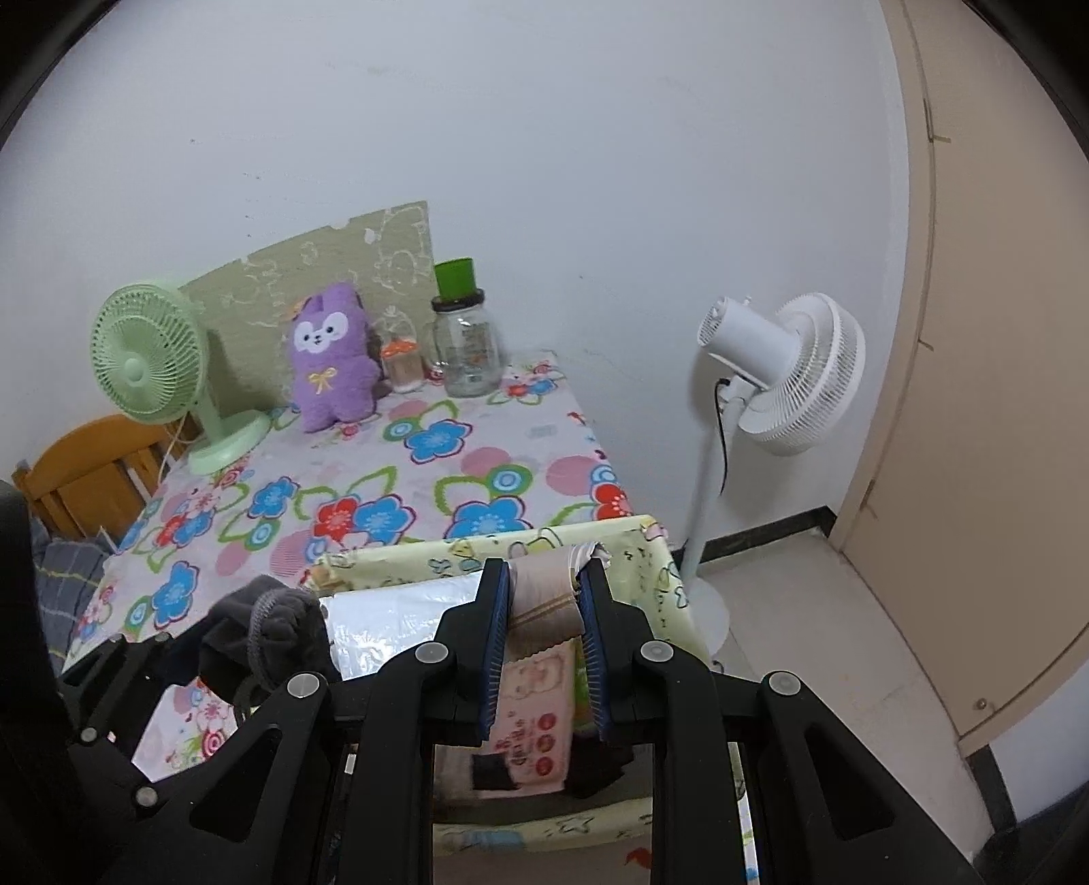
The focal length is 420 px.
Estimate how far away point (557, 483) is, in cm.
40.4
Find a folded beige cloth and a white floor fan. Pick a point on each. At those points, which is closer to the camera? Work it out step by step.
Folded beige cloth: pixel (545, 589), depth: about 11.2 cm
White floor fan: pixel (783, 375), depth: about 56.6 cm
Compare the depths: 11.2 < 56.6
Answer: folded beige cloth
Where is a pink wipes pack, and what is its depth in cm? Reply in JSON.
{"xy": [535, 729], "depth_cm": 15.3}
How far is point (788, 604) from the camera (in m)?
1.01
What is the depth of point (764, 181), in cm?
55.6
